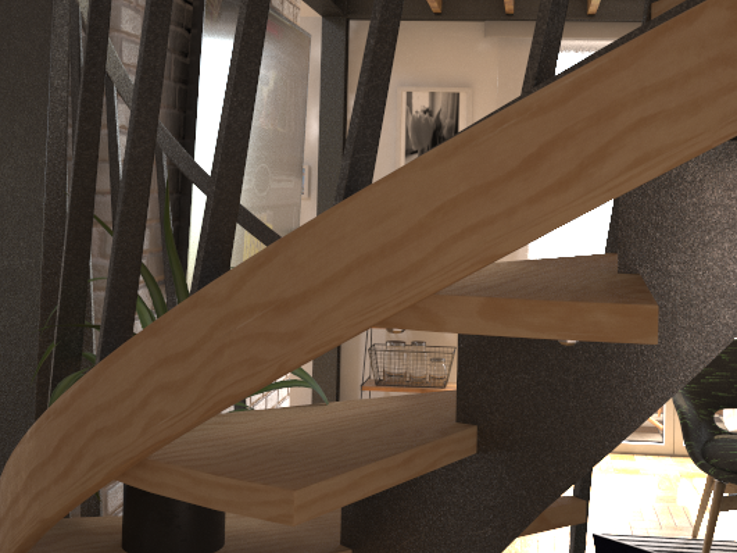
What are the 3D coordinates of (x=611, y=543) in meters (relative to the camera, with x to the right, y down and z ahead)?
(1.00, 1.09, 5.18)

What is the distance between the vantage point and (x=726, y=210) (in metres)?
1.69

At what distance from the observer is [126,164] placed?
164 centimetres

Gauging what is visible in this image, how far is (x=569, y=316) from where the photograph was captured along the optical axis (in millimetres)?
1270

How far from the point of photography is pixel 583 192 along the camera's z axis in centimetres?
123

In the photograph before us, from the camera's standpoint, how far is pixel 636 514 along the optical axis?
5.64 m

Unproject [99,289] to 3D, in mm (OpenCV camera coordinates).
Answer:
(-592, 27, 2738)

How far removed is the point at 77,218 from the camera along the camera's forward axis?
5.99ft

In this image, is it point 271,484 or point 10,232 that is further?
point 10,232

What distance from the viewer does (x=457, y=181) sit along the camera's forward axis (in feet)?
4.17

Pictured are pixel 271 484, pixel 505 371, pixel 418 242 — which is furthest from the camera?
pixel 505 371

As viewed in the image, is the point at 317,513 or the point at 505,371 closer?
the point at 317,513

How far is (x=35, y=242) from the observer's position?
2.63 meters

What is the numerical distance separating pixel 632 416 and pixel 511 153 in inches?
23.8

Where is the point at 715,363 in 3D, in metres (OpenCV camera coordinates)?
(1.48, 0.37, 5.30)

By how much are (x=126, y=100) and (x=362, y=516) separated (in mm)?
1088

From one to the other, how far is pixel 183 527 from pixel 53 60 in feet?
2.47

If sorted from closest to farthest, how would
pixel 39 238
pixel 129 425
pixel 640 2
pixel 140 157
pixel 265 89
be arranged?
pixel 129 425 < pixel 140 157 < pixel 39 238 < pixel 265 89 < pixel 640 2

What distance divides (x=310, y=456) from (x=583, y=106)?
23.7 inches

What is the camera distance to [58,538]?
2.00m

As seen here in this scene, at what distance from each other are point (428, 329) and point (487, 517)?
57 cm

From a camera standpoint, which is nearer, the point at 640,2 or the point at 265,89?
the point at 265,89

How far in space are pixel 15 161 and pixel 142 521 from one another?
1025mm
